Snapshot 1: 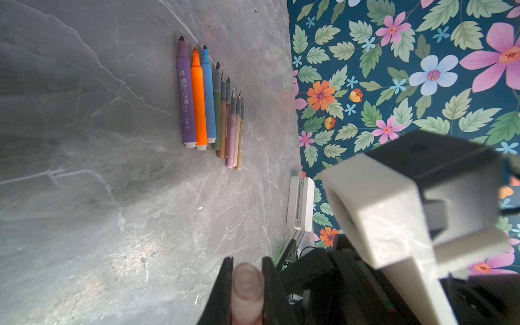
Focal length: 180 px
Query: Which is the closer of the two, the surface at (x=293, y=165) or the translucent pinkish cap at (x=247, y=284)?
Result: translucent pinkish cap at (x=247, y=284)
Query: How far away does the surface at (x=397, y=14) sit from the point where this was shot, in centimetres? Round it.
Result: 46
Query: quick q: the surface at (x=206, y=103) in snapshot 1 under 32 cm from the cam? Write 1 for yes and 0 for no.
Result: 1
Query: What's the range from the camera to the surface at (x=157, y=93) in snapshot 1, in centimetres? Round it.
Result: 20
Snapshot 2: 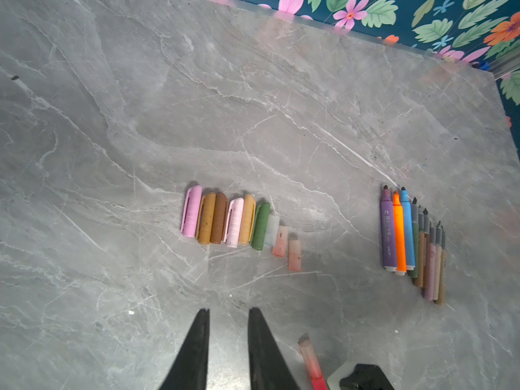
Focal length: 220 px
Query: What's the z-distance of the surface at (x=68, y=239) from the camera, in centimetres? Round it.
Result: 20
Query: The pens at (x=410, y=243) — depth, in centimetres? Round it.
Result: 37
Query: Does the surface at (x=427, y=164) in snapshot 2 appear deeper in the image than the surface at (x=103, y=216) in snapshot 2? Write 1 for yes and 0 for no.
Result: 1
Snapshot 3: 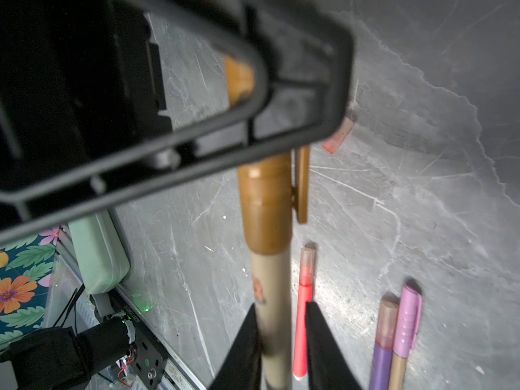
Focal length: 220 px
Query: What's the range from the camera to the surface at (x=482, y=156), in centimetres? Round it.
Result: 16
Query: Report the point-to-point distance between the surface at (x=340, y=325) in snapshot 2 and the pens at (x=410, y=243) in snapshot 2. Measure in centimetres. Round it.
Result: 17
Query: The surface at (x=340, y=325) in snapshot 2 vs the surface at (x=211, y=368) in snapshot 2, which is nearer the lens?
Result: surface at (x=211, y=368) in snapshot 2
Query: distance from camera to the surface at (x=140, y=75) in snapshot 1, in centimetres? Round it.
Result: 18
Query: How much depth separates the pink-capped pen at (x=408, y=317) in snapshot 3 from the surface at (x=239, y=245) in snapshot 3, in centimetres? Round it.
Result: 11
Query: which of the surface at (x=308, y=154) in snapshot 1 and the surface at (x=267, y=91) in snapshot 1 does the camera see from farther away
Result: surface at (x=308, y=154) in snapshot 1
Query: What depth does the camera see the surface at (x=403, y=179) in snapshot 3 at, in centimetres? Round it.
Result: 19
